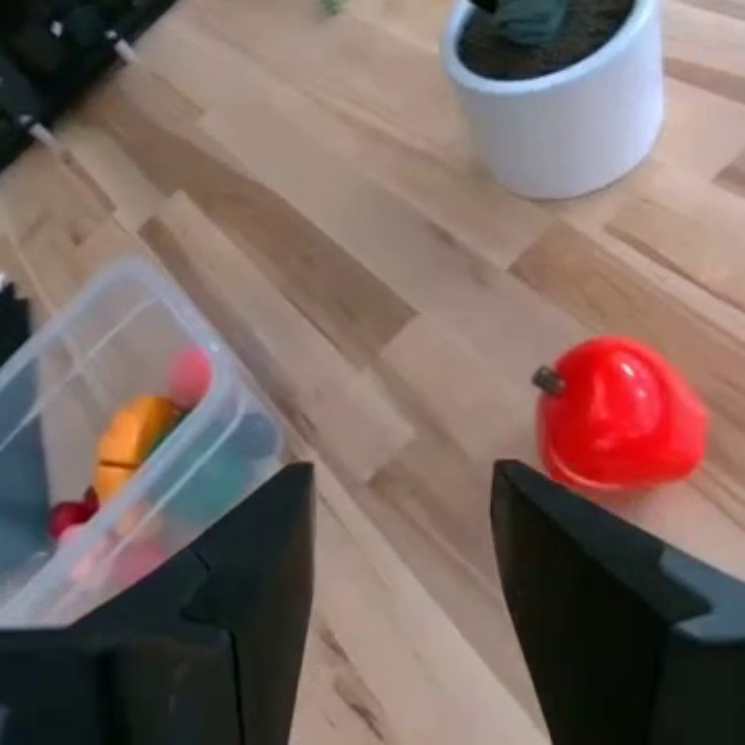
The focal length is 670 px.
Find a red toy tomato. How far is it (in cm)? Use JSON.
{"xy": [621, 414], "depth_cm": 23.2}
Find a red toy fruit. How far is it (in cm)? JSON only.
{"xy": [185, 381], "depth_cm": 35.4}
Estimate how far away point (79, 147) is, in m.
0.58
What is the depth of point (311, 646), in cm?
29.7
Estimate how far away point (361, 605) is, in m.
0.29
